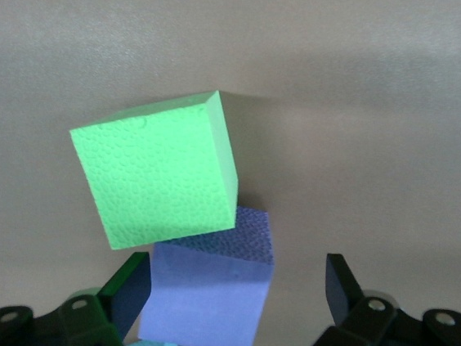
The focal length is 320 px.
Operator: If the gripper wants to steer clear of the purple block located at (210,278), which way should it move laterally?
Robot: Right.
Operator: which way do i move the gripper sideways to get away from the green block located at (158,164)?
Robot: Right.
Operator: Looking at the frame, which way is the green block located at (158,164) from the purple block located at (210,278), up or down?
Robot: Up.
